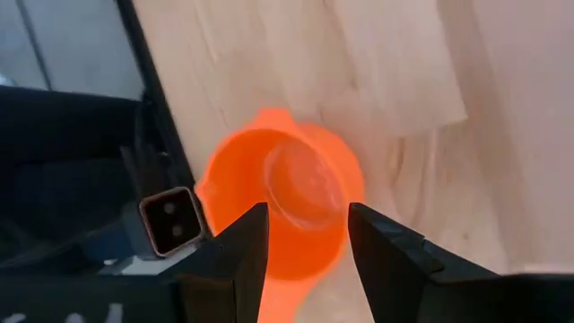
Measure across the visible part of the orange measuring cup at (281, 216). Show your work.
Actual size: about 8.2 cm
Endpoints: (209, 163), (338, 258)
Size in pixels = sqrt((338 - 209)^2 + (258 - 163)^2) = 160 px
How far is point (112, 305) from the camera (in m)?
0.036
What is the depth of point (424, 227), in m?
0.163
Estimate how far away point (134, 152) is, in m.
0.219
